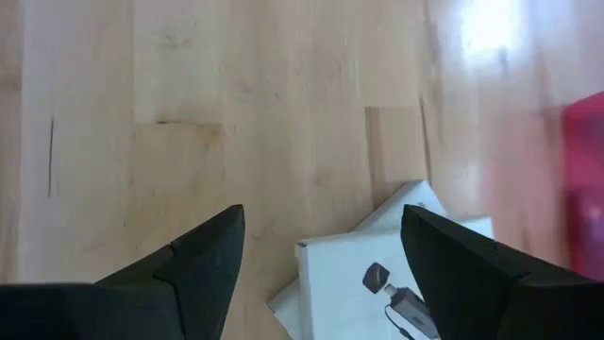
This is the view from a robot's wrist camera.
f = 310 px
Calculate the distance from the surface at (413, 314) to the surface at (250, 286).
8.1 centimetres
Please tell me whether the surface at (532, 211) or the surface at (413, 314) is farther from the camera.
the surface at (532, 211)
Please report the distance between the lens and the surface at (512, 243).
21.8 centimetres
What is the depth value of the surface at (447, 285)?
8.0 centimetres
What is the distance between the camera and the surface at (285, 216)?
16.8 centimetres
